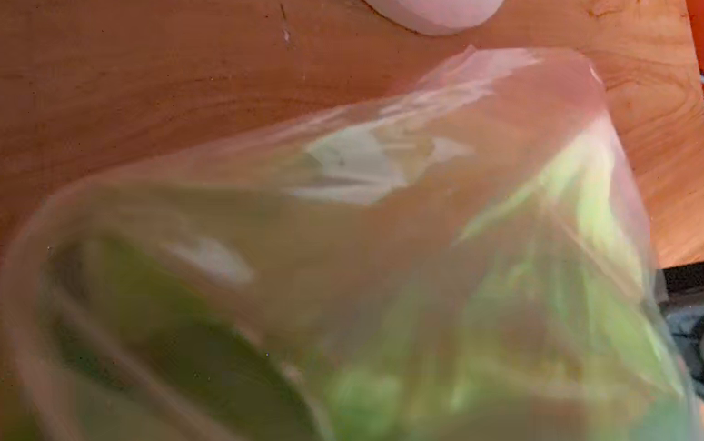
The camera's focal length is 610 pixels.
The camera sees the point at (52, 145) at a depth of 6.0 inches.
The camera sees the point at (77, 56) at a depth of 6.3 inches.
Looking through the camera, the point at (262, 26) is about 7.5 inches away.
Between the point at (245, 38) and the point at (688, 145), the one closer to the camera is the point at (245, 38).
